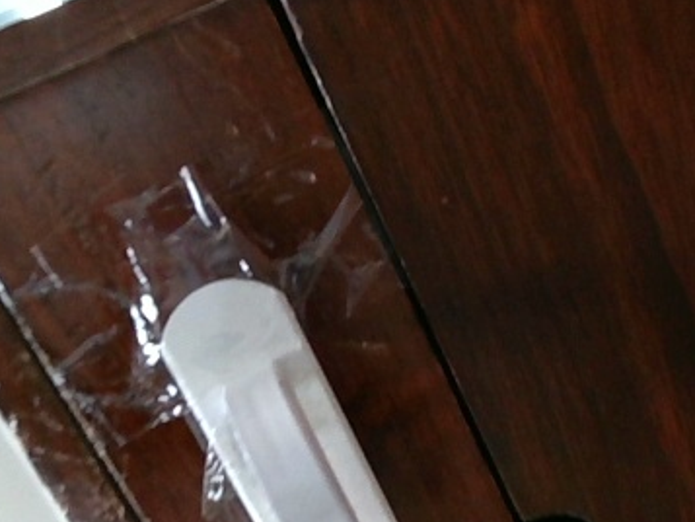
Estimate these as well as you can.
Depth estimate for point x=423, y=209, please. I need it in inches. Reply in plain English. About 7.5 in from the camera.
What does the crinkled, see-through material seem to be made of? It seems to be made of thin, clear plastic.
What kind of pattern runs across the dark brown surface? Wood grain
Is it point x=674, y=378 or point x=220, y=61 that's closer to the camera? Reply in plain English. It's point x=220, y=61.
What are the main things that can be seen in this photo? A white, round-ended object, some crumpled clear wrapping and a dark brown wooden surface are in view.
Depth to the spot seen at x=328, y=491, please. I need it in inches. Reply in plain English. That's 6.6 in.
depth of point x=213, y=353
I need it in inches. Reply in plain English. I'd say 6.8 in.
